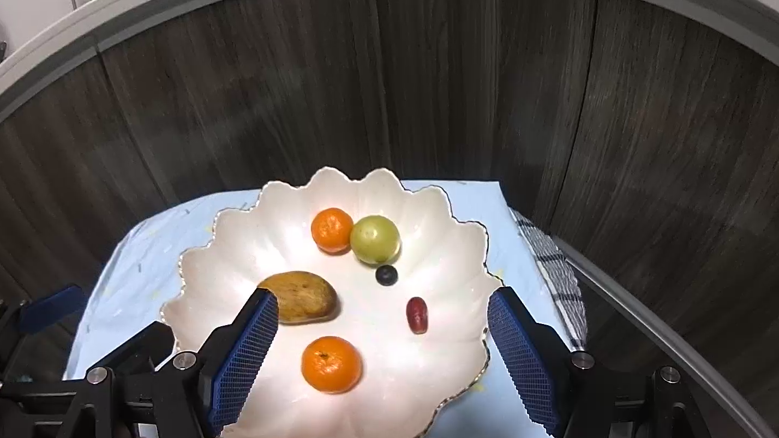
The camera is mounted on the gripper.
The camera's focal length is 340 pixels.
Query: Judging by the image, how wide do you think the green fruit seen at (376, 243) is? I need it in meters. Return JSON.
Result: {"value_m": 0.047}
Query: i need the depth for the blueberry
I need it in meters. Return JSON.
Result: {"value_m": 0.315}
Query: what is distance of the green fruit seen at (376, 243) to the camera
I need it in meters. Return JSON.
Result: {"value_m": 0.312}
Query: For this image, determine the depth of the scalloped white bowl. I need it in meters. Return JSON.
Result: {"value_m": 0.244}
